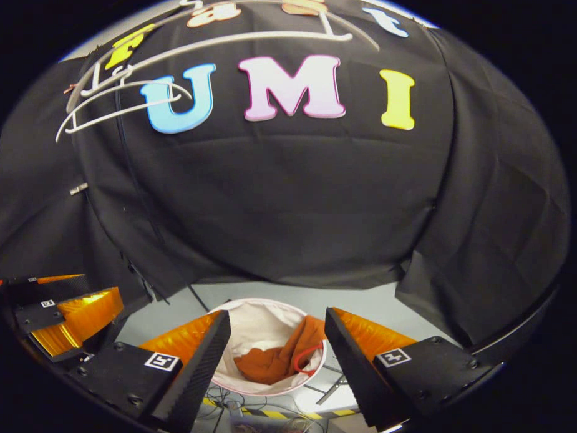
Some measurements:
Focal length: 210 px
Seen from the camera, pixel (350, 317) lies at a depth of 5 in.
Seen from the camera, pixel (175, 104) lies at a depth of 21 in.
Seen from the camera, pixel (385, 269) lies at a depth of 45 in.
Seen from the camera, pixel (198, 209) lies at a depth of 32 in.
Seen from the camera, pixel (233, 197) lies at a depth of 31 in.
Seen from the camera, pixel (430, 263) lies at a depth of 36 in.
